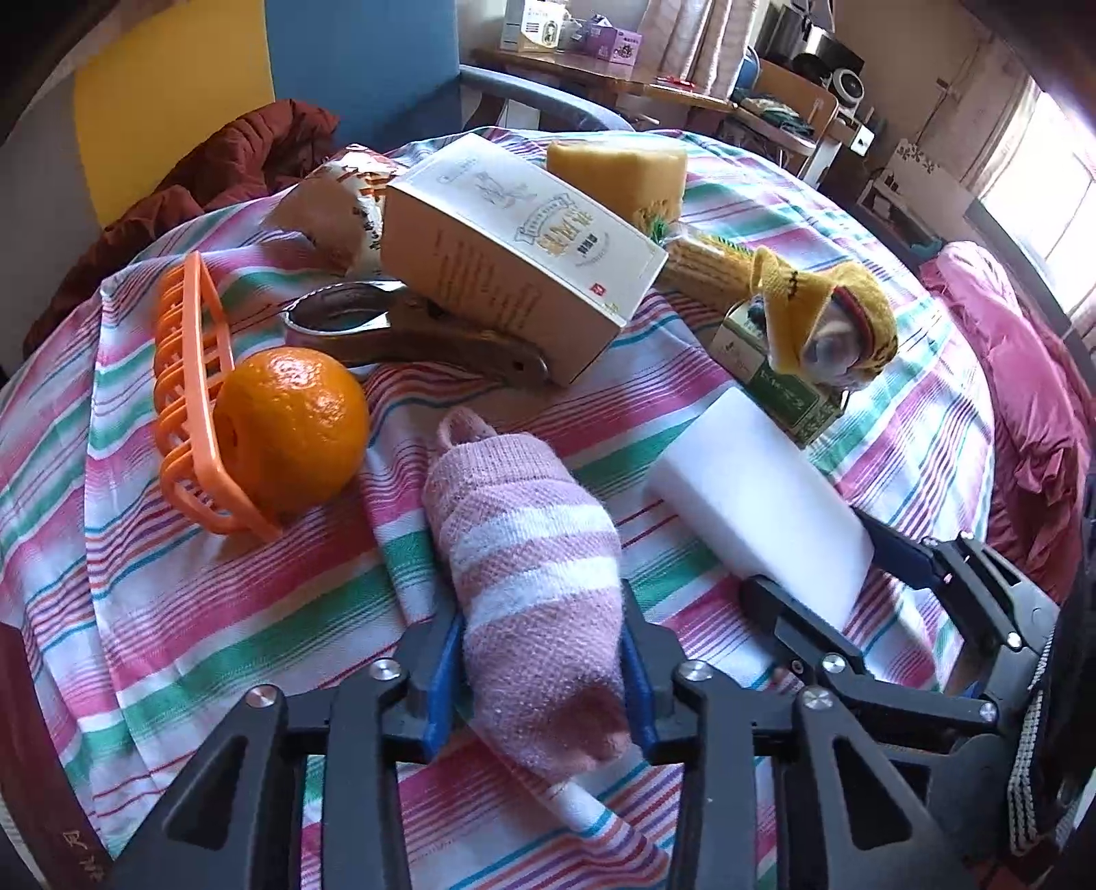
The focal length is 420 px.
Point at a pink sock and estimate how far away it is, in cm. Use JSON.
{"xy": [531, 548], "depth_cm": 9.5}
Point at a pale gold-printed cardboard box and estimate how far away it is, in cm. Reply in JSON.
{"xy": [485, 233], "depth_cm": 11.4}
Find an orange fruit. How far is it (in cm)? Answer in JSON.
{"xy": [291, 415], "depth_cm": 10.0}
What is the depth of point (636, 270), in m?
0.130
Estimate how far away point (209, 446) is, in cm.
8.3
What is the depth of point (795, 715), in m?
0.062
